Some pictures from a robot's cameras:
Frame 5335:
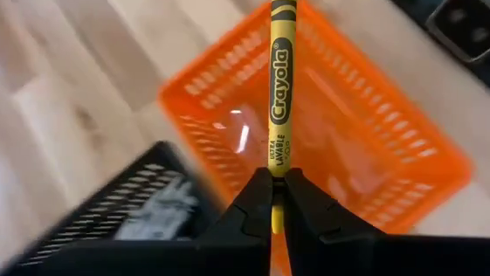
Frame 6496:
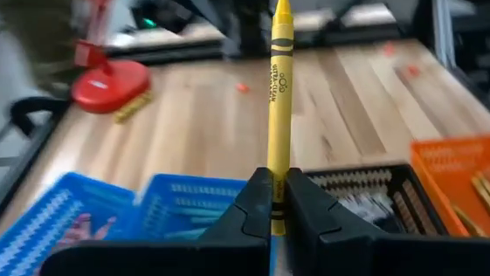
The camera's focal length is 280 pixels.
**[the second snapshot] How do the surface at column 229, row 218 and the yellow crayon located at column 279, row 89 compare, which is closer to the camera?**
Comparing how far the surface at column 229, row 218 and the yellow crayon located at column 279, row 89 are from the camera, the nearer is the surface at column 229, row 218.

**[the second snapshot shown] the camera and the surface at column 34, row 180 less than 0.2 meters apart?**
No

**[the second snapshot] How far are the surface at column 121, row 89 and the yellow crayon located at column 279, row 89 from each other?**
Between the surface at column 121, row 89 and the yellow crayon located at column 279, row 89, the distance is 0.508 meters.

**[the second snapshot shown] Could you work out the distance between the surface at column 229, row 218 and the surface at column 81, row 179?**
The surface at column 81, row 179 lies at a distance from the surface at column 229, row 218 of about 0.348 meters.

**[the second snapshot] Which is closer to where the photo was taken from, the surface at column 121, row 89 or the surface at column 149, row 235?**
Comparing how far the surface at column 121, row 89 and the surface at column 149, row 235 are from the camera, the nearer is the surface at column 149, row 235.

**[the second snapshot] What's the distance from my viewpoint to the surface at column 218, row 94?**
Seen from the camera, the surface at column 218, row 94 lies at a depth of 0.539 meters.

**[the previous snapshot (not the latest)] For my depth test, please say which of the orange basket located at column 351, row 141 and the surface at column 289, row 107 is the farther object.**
Out of the orange basket located at column 351, row 141 and the surface at column 289, row 107, the one further from the camera is the orange basket located at column 351, row 141.

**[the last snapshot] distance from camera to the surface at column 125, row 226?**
The range from the camera to the surface at column 125, row 226 is 0.318 meters.

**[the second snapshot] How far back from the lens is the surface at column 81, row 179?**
The surface at column 81, row 179 appears at a camera distance of 0.352 meters.

